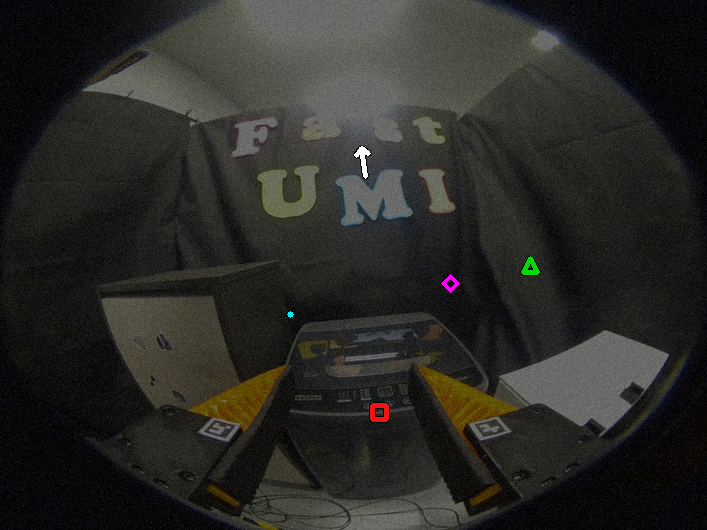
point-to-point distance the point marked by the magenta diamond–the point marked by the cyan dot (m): 0.837
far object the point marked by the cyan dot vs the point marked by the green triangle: point marked by the cyan dot
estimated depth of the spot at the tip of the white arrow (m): 1.197
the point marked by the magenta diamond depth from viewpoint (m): 1.204
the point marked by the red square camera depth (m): 0.291
